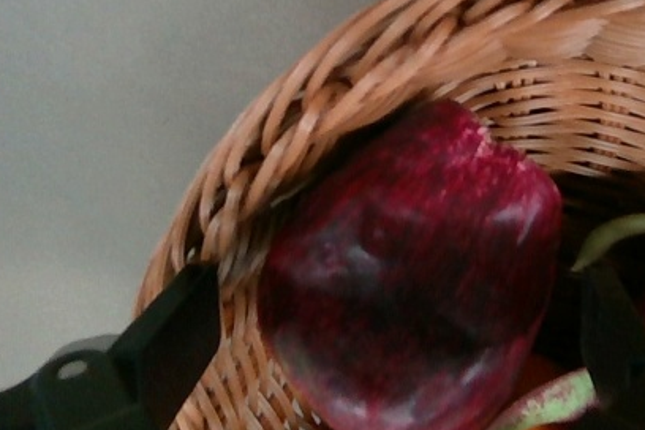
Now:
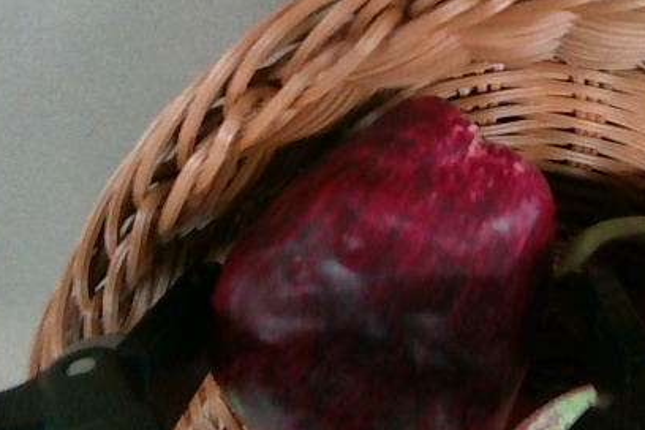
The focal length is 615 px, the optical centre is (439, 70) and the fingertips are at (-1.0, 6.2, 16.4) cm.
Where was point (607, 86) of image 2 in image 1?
[631, 80]
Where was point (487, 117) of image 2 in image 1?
[521, 109]
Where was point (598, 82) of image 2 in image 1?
[622, 77]
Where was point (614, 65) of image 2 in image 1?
[637, 62]
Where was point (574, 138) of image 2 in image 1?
[600, 128]
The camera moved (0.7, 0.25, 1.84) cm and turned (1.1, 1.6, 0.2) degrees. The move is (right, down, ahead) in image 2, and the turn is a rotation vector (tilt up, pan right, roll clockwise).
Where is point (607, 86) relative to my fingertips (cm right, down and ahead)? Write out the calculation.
In image 1: (631, 80)
Lens distortion: small
With the camera's turn undone = (631, 80) rotated by (-1.1, -1.6, -0.2) degrees = (612, 91)
Disparity in x = 612 − 607 = 5 px, too small to triangulate
Depth by eye ≈ 16.4 cm
Right of the camera = (x − centre x) × depth ÷ focal length = (607 − 439) × 16.4 ÷ 615 = 4.5 cm
Down from the camera = (y − centre y) × depth ÷ focal length = (86 − 70) × 16.4 ÷ 615 = 0.4 cm
Offset = (right, down, depth) − fingertips = (4.5, 0.4, 16.4) − (-1.0, 6.2, 16.4) = (5.5, -5.8, 0.0) cm
If I closed now, would that point be between the fingertips? no
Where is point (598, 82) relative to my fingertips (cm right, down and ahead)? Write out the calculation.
In image 1: (622, 77)
Lens distortion: small
With the camera's turn undone = (622, 77) rotated by (-1.1, -1.6, -0.2) degrees = (604, 88)
Disparity in x = 604 − 598 = 6 px, too small to triangulate
Depth by eye ≈ 16.4 cm
Right of the camera = (x − centre x) × depth ÷ focal length = (598 − 439) × 16.4 ÷ 615 = 4.2 cm
Down from the camera = (y − centre y) × depth ÷ focal length = (82 − 70) × 16.4 ÷ 615 = 0.3 cm
Offset = (right, down, depth) − fingertips = (4.2, 0.3, 16.4) − (-1.0, 6.2, 16.4) = (5.2, -5.9, 0.0) cm
If I closed now, would that point be between the fingertips? no
